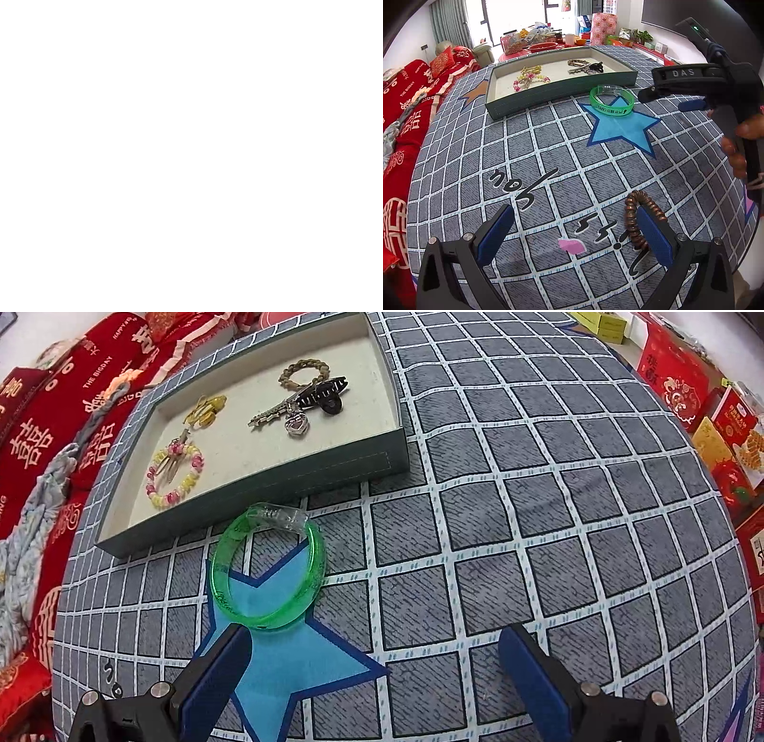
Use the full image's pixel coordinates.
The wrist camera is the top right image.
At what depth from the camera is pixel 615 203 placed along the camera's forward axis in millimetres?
139

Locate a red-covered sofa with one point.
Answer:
(404, 100)

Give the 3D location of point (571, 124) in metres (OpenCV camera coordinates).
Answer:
(-0.005, -0.053, 0.198)

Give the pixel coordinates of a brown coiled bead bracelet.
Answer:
(631, 214)

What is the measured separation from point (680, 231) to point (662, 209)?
3.5 cm

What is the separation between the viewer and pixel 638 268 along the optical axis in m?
0.102

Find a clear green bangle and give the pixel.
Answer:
(611,110)

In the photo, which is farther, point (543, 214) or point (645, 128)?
point (645, 128)

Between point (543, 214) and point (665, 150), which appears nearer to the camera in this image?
point (543, 214)

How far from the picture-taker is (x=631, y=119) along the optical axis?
204mm

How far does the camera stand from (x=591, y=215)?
133 mm

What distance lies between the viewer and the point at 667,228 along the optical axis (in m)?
0.073

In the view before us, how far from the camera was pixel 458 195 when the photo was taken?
0.142 metres

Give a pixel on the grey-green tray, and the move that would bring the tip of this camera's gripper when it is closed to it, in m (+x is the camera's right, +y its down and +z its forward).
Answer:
[550,95], offset (-0.041, -0.145, 0.090)

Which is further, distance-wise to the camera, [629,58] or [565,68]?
[629,58]

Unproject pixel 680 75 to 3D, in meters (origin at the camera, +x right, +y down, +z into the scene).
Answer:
(0.098, -0.081, 0.091)

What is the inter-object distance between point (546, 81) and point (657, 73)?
21.6 centimetres

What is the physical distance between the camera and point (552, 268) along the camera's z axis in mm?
106

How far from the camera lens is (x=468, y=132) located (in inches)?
7.86

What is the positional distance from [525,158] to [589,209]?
0.095m

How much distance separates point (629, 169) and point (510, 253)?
0.156 meters
